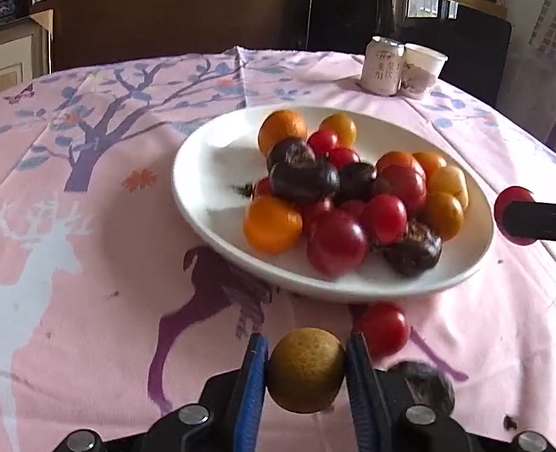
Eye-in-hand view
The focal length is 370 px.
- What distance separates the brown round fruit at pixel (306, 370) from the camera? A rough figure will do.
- about 4in
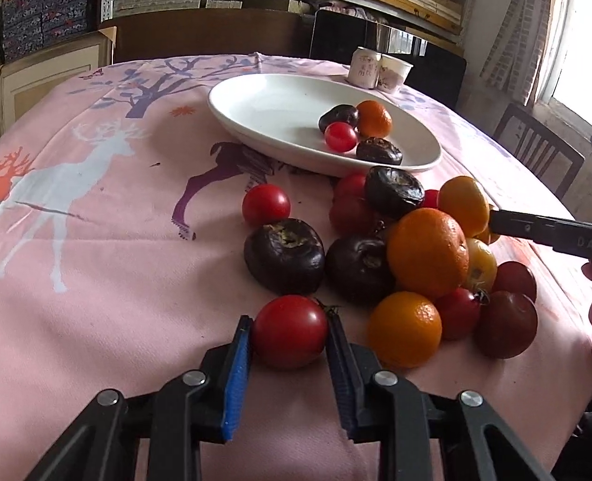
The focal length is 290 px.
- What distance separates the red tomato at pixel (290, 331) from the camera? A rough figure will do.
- about 4in
